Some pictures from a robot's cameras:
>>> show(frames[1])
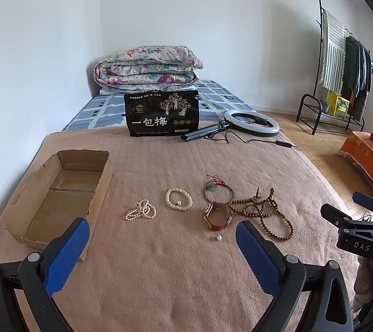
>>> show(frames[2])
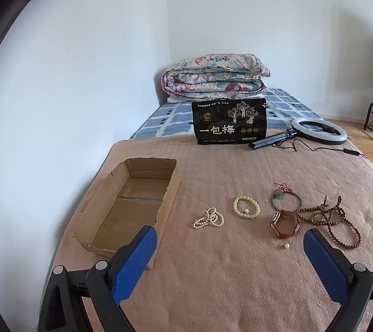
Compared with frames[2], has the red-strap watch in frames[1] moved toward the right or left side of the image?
left
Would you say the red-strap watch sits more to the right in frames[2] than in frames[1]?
yes
